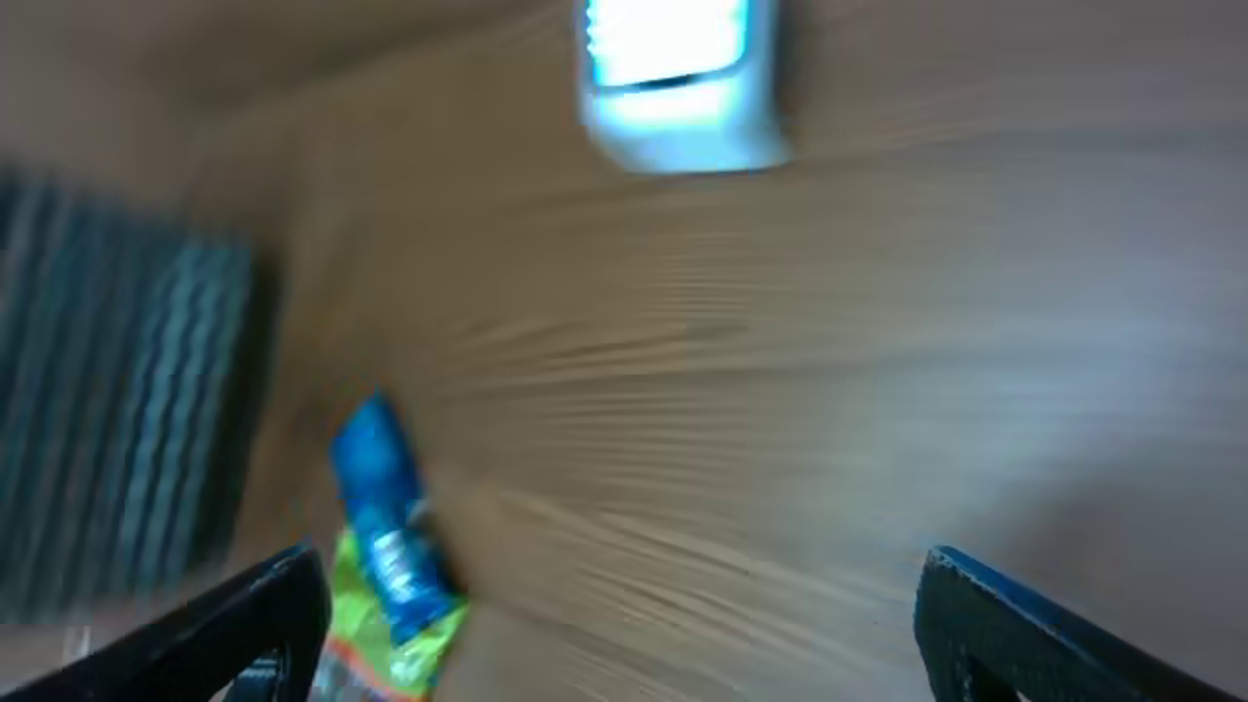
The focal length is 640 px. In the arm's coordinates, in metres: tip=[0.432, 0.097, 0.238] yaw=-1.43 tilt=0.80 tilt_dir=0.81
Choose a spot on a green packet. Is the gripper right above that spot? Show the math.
Green packet: pixel (396, 671)
Going straight down, the gripper lands at: (901, 496)
Error right in the picture ≈ -0.340 m
Error up in the picture ≈ -0.136 m
Picture right, in the arm's axes = (cos(yaw), sin(yaw)) = (cos(-1.43), sin(-1.43)) = (0.140, -0.990)
Picture up, in the arm's axes = (-sin(yaw), cos(yaw)) = (0.990, 0.140)
Move = error right × picture right + error up × picture up = -0.340 × (0.140, -0.990) + (-0.136) × (0.990, 0.140) = (-0.182, 0.318) m
Target = tip + move = (0.432, 0.097) + (-0.182, 0.318) = (0.250, 0.415) m
Length of the move = √((-0.182)² + 0.318²) = 0.366 m
Lined up (within 0.02 m)? 0.366 ≥ 0.02, so no
